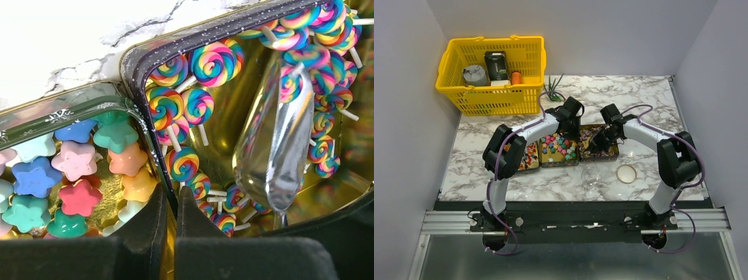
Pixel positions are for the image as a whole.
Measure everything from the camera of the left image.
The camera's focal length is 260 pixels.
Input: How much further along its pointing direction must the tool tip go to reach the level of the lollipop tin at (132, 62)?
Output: 32 mm
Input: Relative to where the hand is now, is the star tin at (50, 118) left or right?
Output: left
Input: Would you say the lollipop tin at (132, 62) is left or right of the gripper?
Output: left
